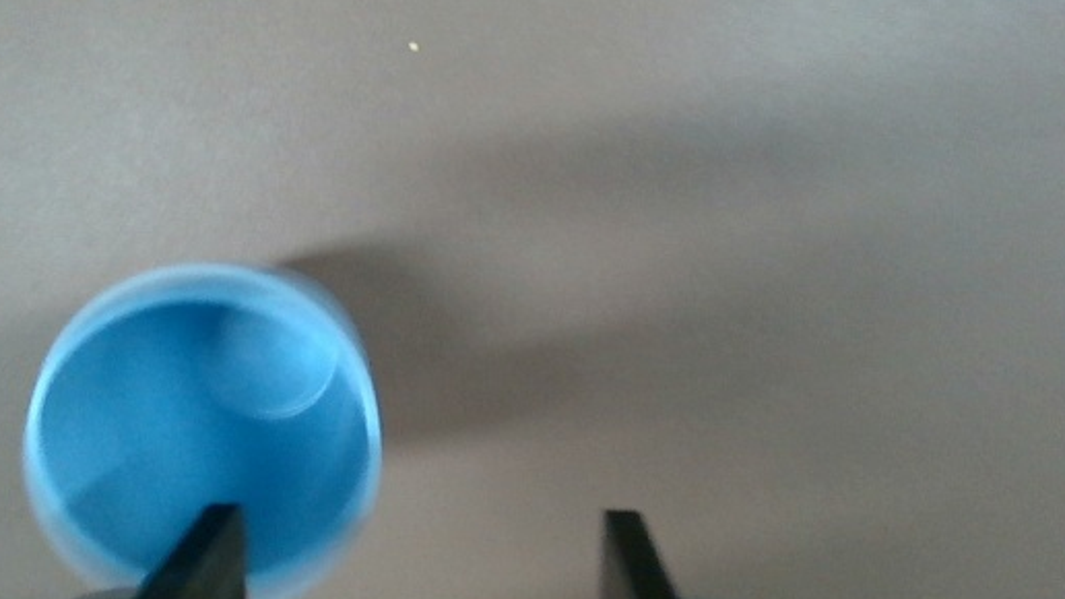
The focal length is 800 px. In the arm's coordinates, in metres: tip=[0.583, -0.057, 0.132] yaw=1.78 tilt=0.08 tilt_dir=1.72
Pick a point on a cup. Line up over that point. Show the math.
Cup: at (197, 412)
Spot straight below the gripper: (416, 404)
Gap right in the picture ≈ -0.072 m
Gap up in the picture ≈ 0.007 m
Picture right, in the arm's axes = (cos(yaw), sin(yaw)) = (cos(1.78), sin(1.78)) = (-0.208, 0.978)
Picture up, in the arm's axes = (-sin(yaw), cos(yaw)) = (-0.978, -0.208)
Move = gap right * picture right + gap up * picture up = -0.072 * (-0.208, 0.978) + 0.007 * (-0.978, -0.208) = (0.008, -0.072) m
Goal = tip + move = (0.583, -0.057) + (0.008, -0.072) = (0.591, -0.129) m
Distance to move = sqrt(0.008^2 + (-0.072)^2) = 0.072 m
Lined up before the move (within 0.02 m)? 0.072 >= 0.02, so no
